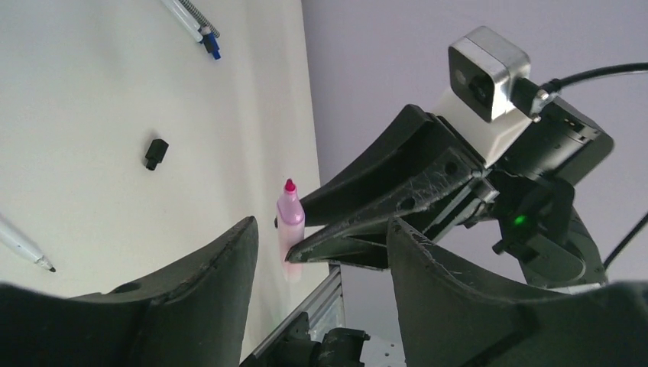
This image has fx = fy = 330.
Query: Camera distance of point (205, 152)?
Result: 41.8 cm.
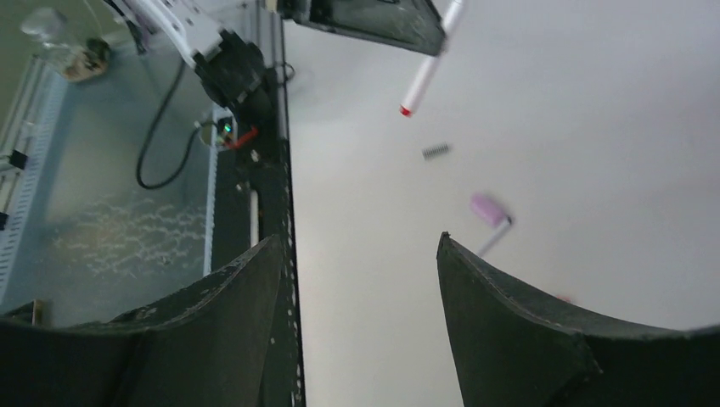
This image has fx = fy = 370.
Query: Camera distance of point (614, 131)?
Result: 48.3 cm.
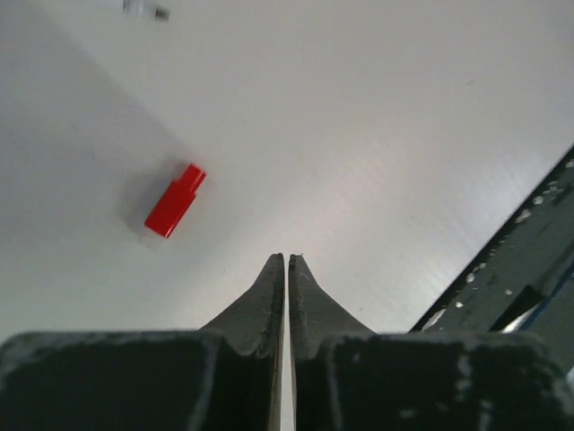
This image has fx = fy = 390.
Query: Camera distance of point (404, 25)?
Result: 19.6 cm.
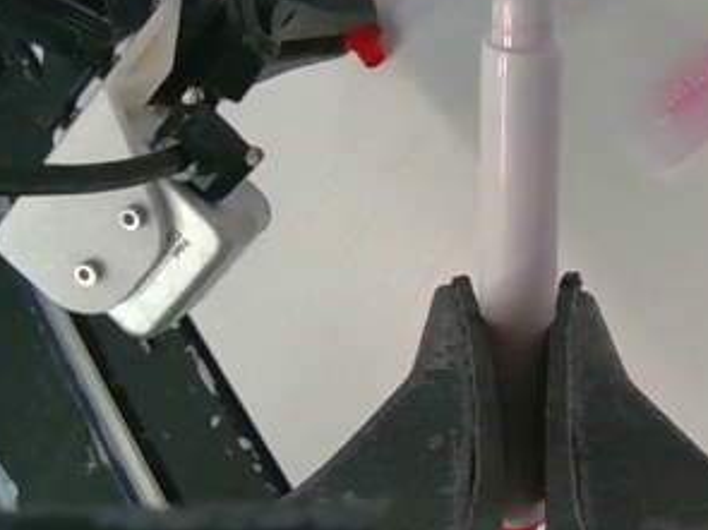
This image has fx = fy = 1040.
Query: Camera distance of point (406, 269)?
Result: 37.1 cm.
